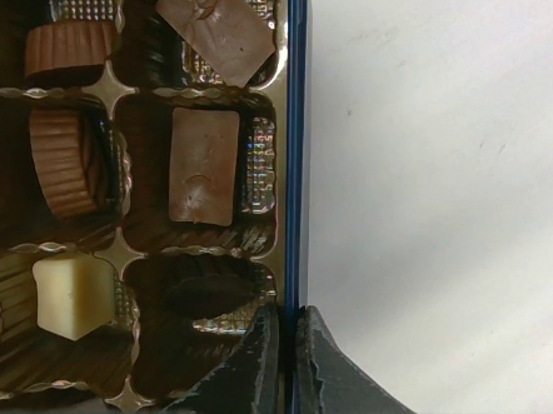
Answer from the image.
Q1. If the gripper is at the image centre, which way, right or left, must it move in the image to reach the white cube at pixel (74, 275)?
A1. Left.

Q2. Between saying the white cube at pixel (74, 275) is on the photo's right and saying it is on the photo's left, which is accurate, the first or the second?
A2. The second.

